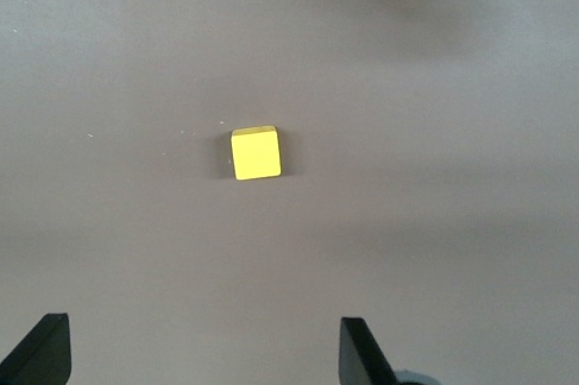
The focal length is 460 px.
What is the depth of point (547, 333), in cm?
57.6
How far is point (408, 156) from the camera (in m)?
0.531
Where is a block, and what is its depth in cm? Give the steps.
Position in the image: (255, 152)
Endpoints: (253, 127), (259, 178)
Span in pixels = √((259 - 253)² + (178 - 127)²) = 51 px
Real span ≈ 5.4 cm
Distance from the camera = focal length × real span / span in pixels = 460 × 5.4 / 51 = 48.7 cm
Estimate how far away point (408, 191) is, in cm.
54.1
